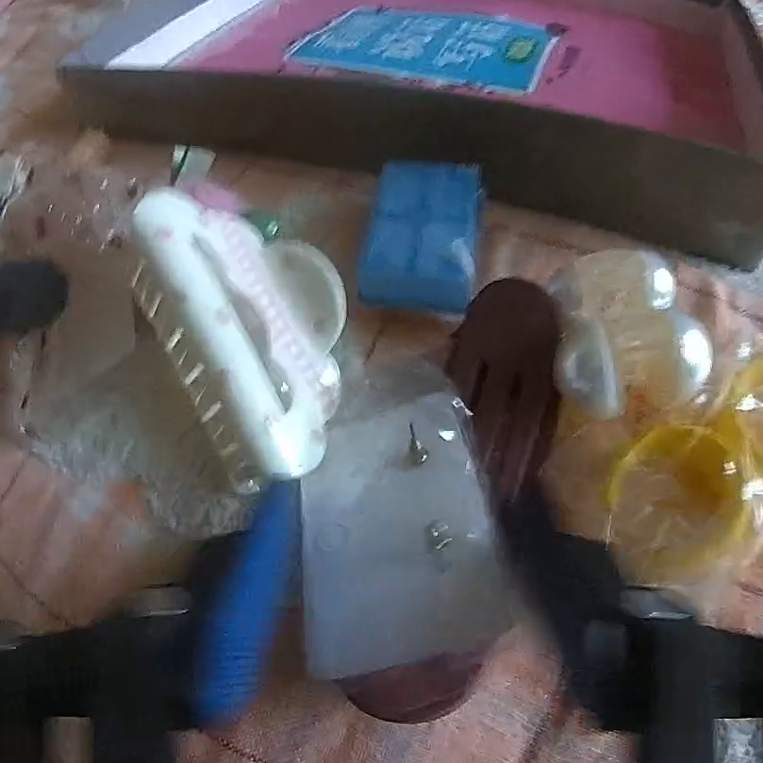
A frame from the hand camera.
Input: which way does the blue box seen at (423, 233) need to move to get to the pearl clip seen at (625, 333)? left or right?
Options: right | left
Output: right
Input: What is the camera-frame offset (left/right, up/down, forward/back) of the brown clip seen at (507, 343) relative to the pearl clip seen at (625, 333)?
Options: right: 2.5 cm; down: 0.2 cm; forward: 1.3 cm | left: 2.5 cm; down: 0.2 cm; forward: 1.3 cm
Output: left: 2.5 cm; down: 0.2 cm; forward: 1.3 cm
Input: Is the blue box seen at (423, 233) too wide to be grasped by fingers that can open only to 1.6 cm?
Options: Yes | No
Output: Yes
